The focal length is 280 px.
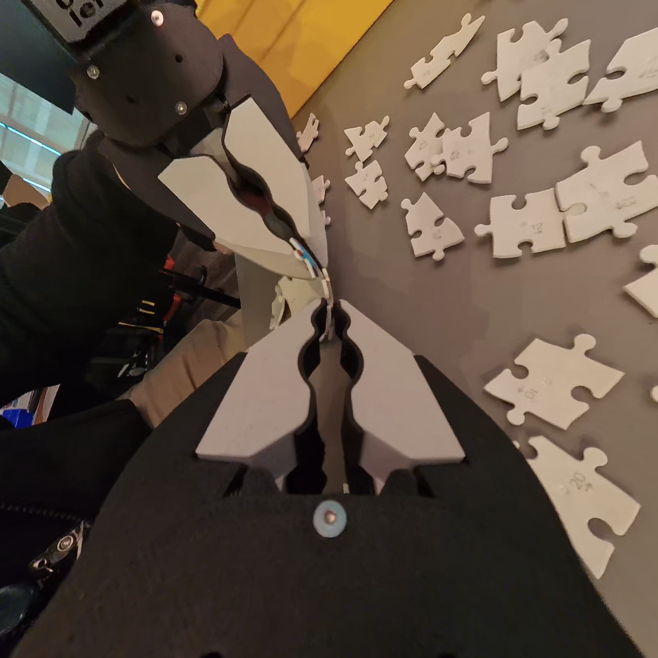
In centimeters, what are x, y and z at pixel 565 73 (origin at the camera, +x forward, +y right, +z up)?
(12.4, 10.6, 11.5)

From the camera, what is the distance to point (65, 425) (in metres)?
0.271

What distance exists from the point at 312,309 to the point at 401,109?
16.7 cm

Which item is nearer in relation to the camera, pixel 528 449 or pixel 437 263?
pixel 528 449

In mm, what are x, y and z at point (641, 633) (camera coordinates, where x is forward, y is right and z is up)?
(79, 89, -87)

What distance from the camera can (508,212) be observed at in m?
0.125

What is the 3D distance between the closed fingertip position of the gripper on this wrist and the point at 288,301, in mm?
68

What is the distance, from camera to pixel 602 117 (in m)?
0.114

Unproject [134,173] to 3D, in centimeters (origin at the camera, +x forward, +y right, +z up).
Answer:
(13.8, -9.7, 7.8)

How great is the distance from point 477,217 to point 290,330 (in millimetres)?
110

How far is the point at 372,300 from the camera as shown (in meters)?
0.168

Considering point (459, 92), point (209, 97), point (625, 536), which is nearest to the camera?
point (625, 536)

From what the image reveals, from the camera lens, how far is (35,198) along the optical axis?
6.304ft

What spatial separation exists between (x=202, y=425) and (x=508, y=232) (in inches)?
5.59

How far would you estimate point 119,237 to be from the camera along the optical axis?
0.236 metres

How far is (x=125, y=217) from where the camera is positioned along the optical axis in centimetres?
22.6

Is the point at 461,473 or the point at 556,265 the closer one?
the point at 461,473

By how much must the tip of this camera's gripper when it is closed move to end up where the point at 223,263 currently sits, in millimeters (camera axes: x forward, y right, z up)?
(1631, -679, 411)

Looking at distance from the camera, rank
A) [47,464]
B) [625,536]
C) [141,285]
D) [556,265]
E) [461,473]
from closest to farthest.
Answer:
[461,473] < [625,536] < [556,265] < [47,464] < [141,285]

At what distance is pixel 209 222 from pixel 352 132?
14.2 centimetres

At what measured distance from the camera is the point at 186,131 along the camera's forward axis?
0.142m

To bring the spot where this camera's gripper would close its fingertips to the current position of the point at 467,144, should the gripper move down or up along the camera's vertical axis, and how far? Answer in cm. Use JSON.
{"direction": "up", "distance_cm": 8.4}

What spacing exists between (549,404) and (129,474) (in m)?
0.132

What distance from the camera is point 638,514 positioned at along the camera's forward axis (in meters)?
0.084

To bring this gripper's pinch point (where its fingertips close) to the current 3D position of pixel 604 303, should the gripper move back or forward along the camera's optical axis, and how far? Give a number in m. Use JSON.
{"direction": "back", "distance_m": 0.052}

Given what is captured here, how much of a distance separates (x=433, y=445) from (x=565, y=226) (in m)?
0.108
